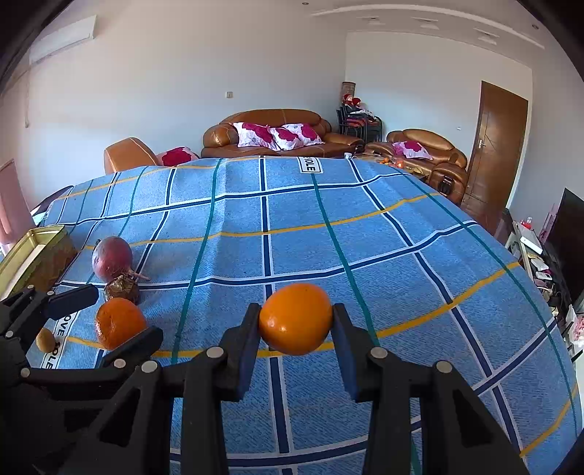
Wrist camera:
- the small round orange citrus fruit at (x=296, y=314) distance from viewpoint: 9.9 cm
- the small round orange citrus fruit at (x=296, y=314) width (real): 3.3 cm
